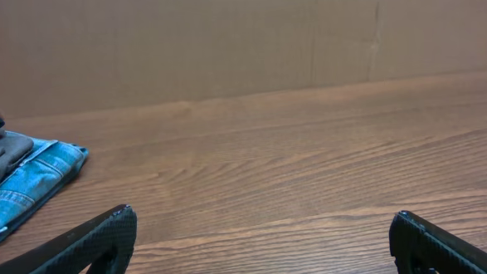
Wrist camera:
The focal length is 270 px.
### Quick check: fingertips to the garment at (12, 146), along the approach axis, how far, in cm?
21.0 centimetres

### Gripper needs to go left or right to reach the garment at (12, 146)?
left

